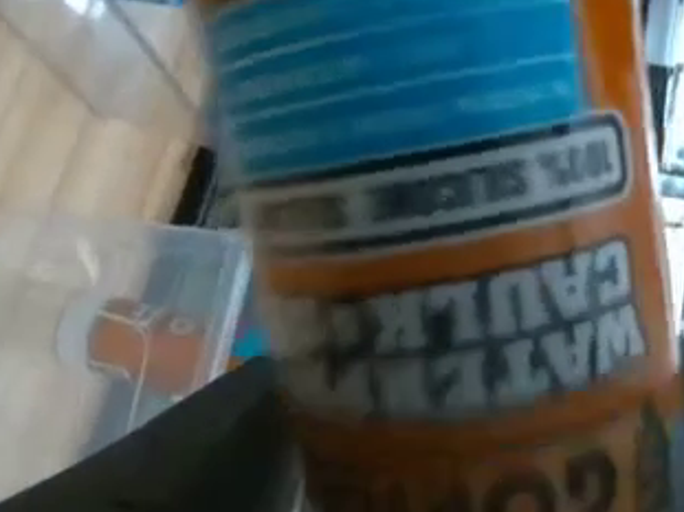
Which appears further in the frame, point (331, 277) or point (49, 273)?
point (49, 273)

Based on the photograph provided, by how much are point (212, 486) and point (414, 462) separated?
0.021m

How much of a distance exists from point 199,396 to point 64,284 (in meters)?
0.393

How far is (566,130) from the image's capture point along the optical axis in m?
0.071

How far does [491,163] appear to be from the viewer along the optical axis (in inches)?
2.76

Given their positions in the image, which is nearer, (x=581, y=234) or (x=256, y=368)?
(x=581, y=234)

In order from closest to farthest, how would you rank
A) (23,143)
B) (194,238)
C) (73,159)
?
(194,238), (23,143), (73,159)

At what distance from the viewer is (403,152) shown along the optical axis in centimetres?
7.1

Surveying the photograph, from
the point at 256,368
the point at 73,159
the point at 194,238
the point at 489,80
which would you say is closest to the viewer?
the point at 489,80

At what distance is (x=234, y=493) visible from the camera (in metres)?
0.075

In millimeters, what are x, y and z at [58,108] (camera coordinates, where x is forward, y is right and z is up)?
(414, -155, 82)

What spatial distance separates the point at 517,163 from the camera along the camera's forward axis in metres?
0.070

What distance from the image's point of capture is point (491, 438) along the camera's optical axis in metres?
0.073

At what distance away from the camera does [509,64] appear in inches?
2.72

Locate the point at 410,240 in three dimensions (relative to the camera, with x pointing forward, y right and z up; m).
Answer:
(0.072, 0.007, 0.002)

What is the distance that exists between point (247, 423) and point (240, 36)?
41 mm

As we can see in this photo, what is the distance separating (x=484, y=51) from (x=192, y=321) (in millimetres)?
276

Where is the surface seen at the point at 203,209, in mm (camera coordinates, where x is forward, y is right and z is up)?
(580, -107, 37)

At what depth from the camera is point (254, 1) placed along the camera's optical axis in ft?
0.245

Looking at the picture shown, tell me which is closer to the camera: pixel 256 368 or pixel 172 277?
pixel 256 368

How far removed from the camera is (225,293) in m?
0.318

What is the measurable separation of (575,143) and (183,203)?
20.35 inches
